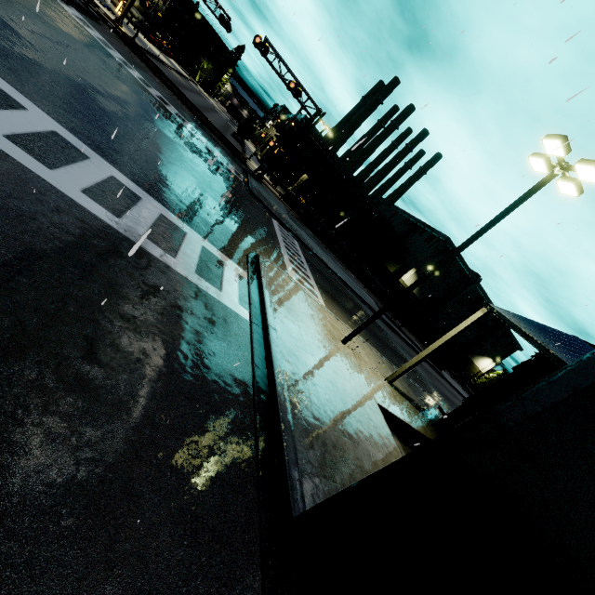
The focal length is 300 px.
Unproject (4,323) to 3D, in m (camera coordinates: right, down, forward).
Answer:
(-3.27, 0.30, 3.31)

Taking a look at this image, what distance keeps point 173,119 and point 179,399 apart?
68.9 feet

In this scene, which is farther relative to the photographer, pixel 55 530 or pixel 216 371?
pixel 216 371

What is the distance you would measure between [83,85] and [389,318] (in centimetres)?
3393

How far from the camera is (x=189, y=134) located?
20156 mm

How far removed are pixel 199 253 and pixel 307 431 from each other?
18.2 ft

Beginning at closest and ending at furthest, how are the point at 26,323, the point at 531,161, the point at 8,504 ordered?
1. the point at 8,504
2. the point at 26,323
3. the point at 531,161

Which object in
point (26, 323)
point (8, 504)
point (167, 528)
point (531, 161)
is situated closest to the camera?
point (8, 504)

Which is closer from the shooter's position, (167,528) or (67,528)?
(67,528)

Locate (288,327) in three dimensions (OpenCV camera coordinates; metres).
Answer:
(-0.27, 0.92, 9.02)

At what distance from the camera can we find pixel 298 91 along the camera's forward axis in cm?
2669

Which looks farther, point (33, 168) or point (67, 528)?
point (33, 168)

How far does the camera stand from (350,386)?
378 inches

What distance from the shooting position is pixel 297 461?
5035 millimetres

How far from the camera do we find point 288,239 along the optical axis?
21.8 m

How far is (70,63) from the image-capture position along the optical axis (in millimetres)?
11227

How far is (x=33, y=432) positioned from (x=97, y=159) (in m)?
7.29

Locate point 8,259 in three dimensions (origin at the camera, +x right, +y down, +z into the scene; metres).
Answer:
(-3.77, -0.49, 3.88)

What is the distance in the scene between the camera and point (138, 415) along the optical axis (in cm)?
378

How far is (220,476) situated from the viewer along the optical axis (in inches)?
161

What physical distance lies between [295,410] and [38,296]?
14.8 ft

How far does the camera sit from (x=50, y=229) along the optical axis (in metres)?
4.80

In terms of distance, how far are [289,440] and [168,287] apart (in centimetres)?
383
